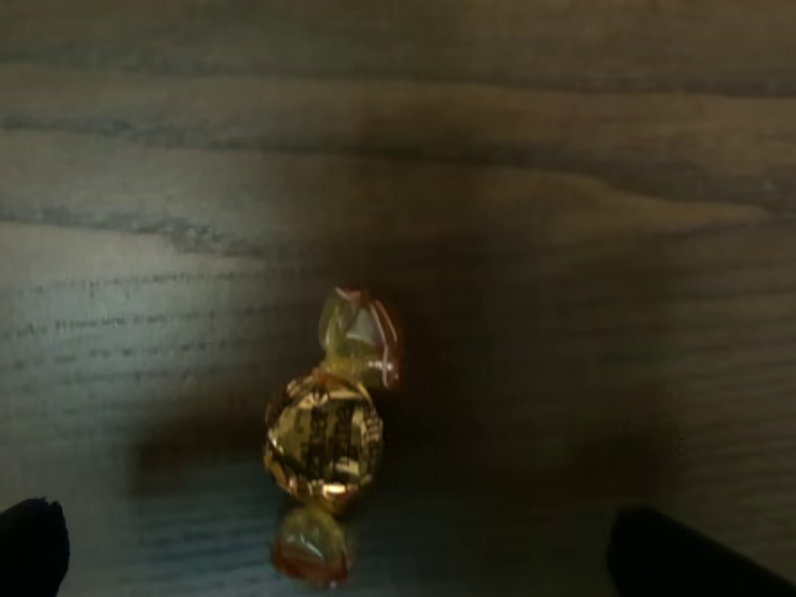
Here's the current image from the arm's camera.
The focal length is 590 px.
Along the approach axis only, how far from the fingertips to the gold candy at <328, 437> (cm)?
0.9 centimeters
